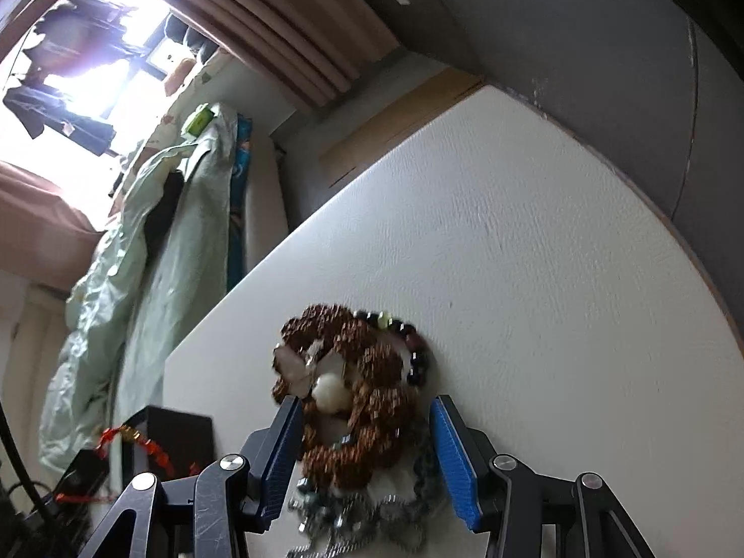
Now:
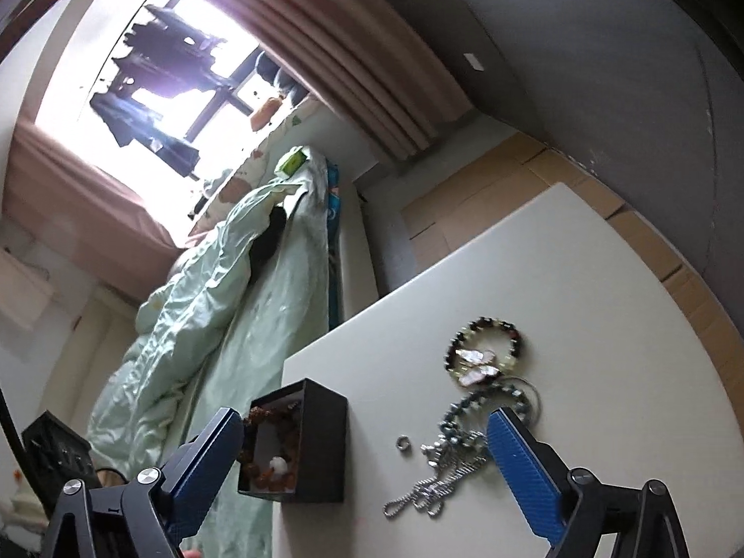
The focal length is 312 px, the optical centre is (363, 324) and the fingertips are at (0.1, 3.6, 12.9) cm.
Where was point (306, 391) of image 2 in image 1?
[150, 418]
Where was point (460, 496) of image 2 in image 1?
out of view
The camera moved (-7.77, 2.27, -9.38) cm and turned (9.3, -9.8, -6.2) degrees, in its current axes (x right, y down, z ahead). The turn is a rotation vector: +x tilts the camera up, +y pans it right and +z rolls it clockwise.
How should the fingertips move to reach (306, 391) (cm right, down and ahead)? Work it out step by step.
Match in image 1: (150, 418)
Lens distortion: too large to triangulate
Estimated depth ~ 28.3 cm
Right of the camera ~ -5.3 cm
Down from the camera ~ 6.2 cm
From the fingertips = (right, down, depth) - fingertips = (-5.3, 6.2, 28.3) - (0.1, 3.6, 12.9) = (-5.4, 2.6, 15.4) cm
Between the fingers? no
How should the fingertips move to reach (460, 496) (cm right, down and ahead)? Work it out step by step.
Match in image 1: out of view, so can't triangulate
Estimated depth ~ 19.3 cm
Right of the camera ~ 7.0 cm
Down from the camera ~ 12.4 cm
From the fingertips = (right, down, depth) - fingertips = (7.0, 12.4, 19.3) - (0.1, 3.6, 12.9) = (6.9, 8.8, 6.4) cm
Between the fingers? no
